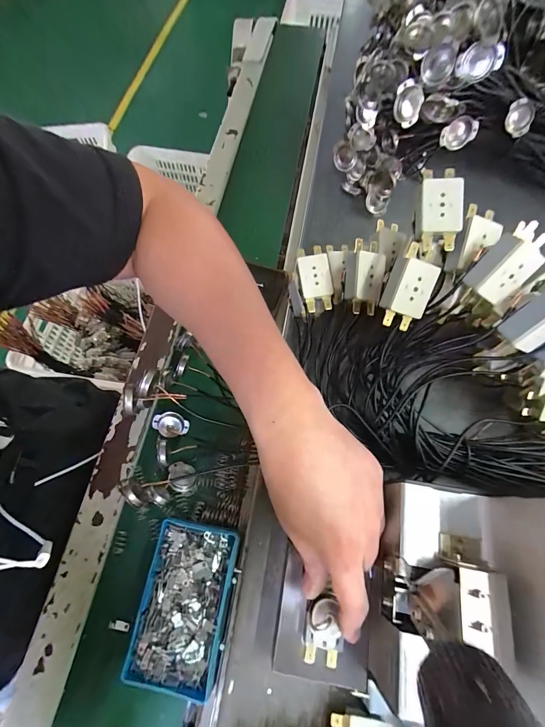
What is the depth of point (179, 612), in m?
0.265
